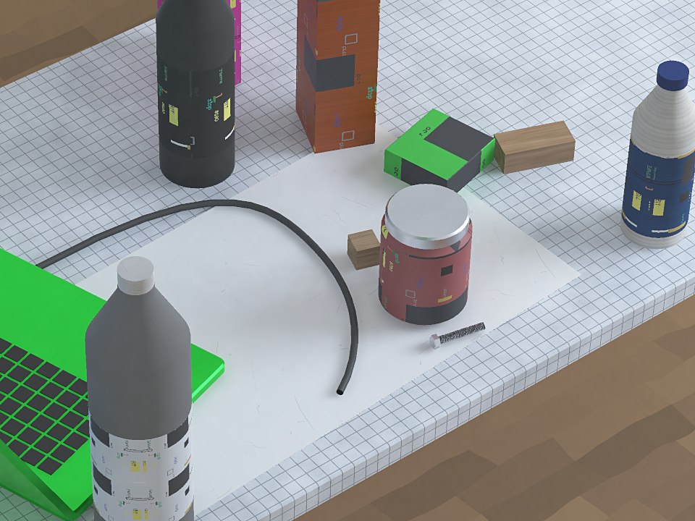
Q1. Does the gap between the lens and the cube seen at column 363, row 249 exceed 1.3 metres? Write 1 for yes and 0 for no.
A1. 1

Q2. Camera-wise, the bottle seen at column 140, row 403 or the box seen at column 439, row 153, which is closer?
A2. The bottle.

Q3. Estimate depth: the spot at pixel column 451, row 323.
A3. 2.80 metres.

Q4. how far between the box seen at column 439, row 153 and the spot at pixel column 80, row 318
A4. 0.41 metres.

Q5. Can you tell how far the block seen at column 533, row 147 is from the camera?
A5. 2.95 metres.

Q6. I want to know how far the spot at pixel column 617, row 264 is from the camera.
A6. 2.87 metres.

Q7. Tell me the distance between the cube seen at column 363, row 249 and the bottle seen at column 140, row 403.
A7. 0.46 metres.

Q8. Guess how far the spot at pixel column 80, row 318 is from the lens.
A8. 2.78 metres.

